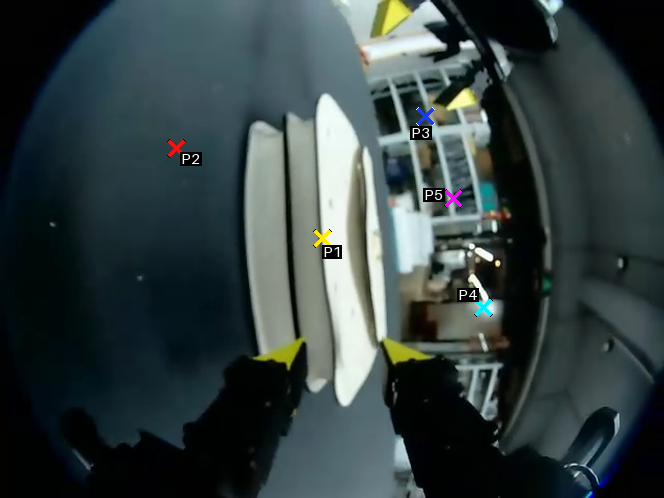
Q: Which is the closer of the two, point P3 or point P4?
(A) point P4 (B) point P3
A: B
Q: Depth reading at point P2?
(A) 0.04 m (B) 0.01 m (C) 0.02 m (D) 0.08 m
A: D
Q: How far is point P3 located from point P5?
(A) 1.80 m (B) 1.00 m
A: A
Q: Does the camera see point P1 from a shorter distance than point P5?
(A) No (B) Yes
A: B
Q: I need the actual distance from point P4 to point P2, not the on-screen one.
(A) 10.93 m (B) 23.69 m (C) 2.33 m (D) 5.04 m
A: D
